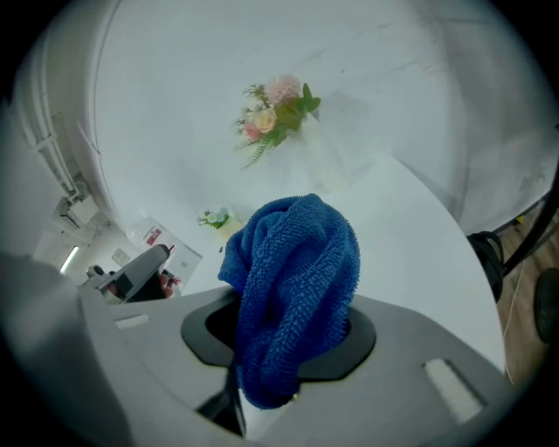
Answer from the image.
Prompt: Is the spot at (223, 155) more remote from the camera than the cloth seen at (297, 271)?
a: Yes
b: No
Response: a

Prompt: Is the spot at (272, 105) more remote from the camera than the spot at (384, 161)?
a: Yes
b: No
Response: b

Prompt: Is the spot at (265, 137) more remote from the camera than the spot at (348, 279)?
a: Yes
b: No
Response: a

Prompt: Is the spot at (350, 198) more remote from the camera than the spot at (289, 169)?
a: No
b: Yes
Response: a

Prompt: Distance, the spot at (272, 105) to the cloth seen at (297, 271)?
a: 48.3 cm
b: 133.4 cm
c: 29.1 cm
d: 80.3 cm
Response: c

